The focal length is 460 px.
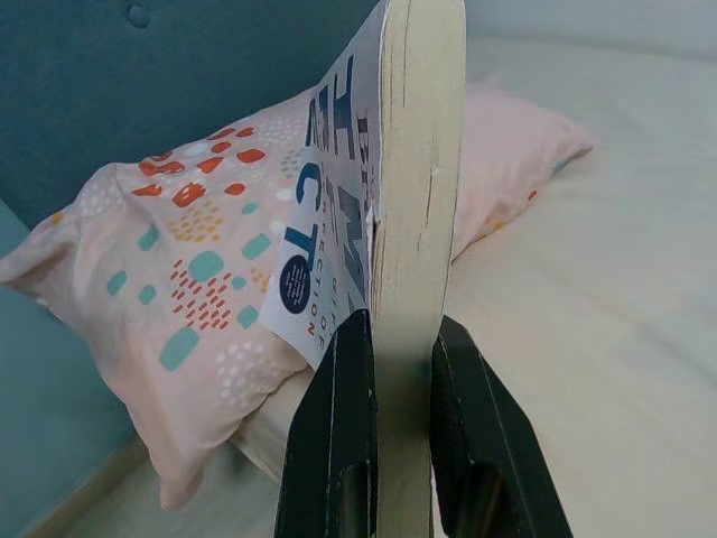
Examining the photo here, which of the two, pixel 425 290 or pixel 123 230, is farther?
pixel 123 230

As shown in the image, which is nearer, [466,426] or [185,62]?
[466,426]

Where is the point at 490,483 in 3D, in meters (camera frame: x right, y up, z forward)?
(0.019, -0.032, 0.066)

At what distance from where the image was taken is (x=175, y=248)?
44.0 centimetres

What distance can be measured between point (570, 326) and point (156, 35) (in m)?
0.594

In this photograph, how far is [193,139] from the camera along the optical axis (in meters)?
0.662

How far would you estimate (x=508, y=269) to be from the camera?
1.721 feet

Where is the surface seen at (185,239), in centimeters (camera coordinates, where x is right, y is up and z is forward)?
(-16.7, 2.4, 44.4)

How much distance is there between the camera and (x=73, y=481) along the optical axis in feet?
2.792

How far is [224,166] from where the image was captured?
1.685 feet

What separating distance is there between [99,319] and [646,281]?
55.5 centimetres

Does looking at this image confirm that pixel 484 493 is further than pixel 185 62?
No

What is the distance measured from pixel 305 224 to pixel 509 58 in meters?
0.796

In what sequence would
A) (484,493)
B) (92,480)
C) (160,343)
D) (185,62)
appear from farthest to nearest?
1. (92,480)
2. (185,62)
3. (160,343)
4. (484,493)

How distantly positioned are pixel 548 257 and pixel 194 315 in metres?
0.389

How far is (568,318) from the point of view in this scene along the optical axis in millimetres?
463

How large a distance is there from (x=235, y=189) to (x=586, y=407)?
15.52 inches

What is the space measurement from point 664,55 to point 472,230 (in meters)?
0.589

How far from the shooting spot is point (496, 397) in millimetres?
75

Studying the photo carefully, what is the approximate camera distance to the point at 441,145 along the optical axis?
80 mm

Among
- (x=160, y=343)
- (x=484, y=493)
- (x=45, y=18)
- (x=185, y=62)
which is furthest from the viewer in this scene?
(x=185, y=62)

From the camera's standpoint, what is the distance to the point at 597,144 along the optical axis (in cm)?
65.5

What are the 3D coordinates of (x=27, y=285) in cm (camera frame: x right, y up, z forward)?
(-39.7, -2.6, 55.0)
